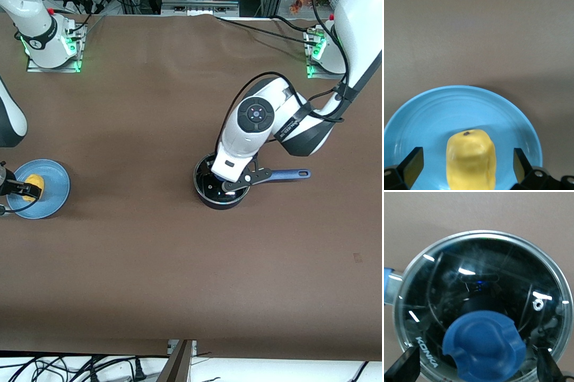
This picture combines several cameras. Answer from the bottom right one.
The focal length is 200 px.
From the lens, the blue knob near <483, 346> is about 15cm away.
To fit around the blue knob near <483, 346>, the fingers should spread 5cm.
